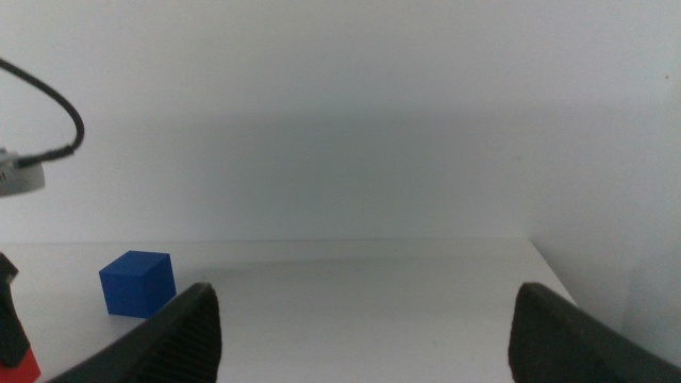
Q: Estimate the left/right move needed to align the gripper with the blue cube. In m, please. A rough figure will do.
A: 0.21 to the left
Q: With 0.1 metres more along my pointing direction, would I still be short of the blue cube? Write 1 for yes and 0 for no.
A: 1
